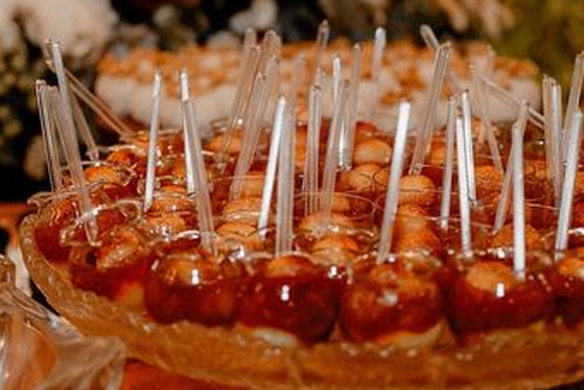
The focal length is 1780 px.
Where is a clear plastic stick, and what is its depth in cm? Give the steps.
Position in the image: (519, 189)
Opposite edges: (519, 277), (523, 102)
Apparent size = √((523 − 519)² + (277 − 102)²) = 175 px
Actual size ≈ 7.2 cm
Distance from the camera = focal length × actual size ÷ apparent size = 1780 × 7.2 ÷ 175 = 73.2 cm
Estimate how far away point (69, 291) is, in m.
0.760
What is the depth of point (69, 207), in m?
0.805
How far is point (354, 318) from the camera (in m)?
0.713
